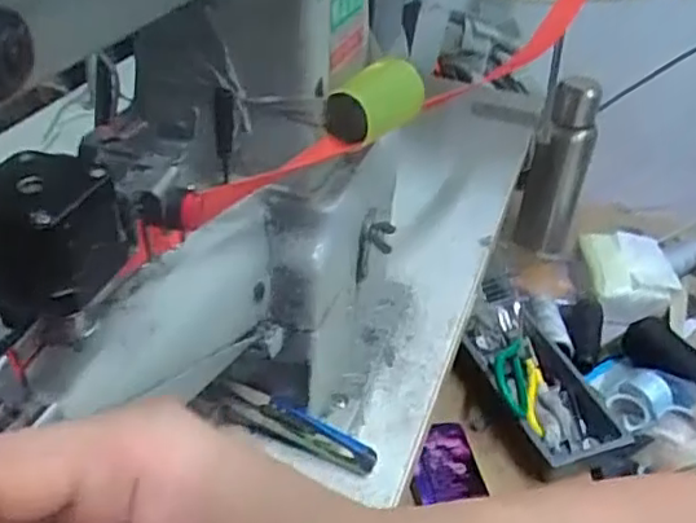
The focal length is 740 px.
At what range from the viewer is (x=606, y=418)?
0.850 m

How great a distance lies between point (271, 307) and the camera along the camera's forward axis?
455mm

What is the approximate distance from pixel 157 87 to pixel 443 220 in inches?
15.15

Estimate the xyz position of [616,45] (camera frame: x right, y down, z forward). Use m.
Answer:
(0.388, -0.311, 1.073)

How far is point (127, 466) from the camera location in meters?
0.175

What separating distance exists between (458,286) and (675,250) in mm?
582

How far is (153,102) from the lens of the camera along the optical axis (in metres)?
0.466

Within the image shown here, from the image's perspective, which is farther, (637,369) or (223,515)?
(637,369)

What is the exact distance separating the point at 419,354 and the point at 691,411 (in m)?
0.434

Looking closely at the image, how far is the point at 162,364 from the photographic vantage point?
14.53 inches

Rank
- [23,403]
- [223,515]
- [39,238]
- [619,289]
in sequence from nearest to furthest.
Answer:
[223,515]
[39,238]
[23,403]
[619,289]

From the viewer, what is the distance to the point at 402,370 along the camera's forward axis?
1.924ft

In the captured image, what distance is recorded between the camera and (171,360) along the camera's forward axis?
37.3cm

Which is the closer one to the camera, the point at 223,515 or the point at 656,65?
the point at 223,515

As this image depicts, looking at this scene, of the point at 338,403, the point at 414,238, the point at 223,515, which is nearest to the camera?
the point at 223,515

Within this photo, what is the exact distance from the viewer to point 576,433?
837 millimetres

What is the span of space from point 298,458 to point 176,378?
0.514 feet

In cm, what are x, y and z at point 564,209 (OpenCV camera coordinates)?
(33.2, -8.0, 113.7)

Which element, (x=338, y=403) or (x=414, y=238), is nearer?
(x=338, y=403)

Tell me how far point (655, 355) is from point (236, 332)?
2.217ft

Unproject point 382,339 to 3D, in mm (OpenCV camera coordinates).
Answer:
(28, 63, 600)

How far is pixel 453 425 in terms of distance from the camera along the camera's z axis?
856 millimetres

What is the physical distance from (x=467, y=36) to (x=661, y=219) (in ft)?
1.589
